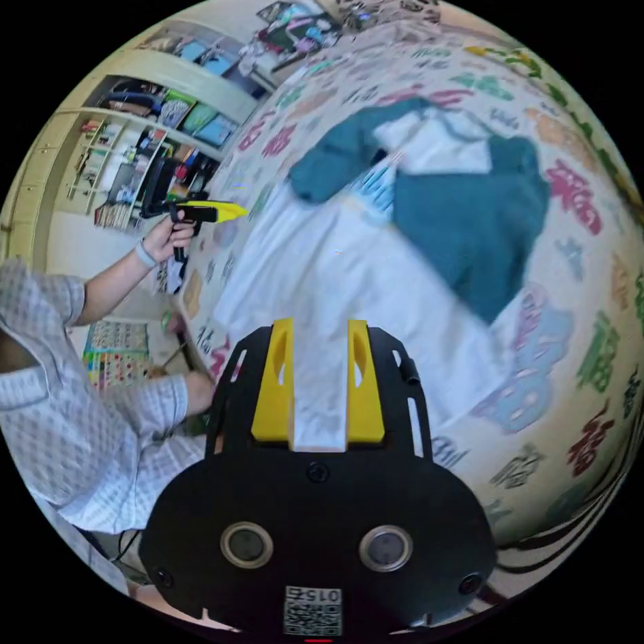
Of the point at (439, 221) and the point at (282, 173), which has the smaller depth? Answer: The point at (439, 221) is nearer the lens.
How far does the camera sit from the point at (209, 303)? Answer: Its depth is about 51 centimetres.
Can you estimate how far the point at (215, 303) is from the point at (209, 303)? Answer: 5 centimetres or so.
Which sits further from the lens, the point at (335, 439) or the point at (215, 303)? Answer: That's the point at (215, 303).
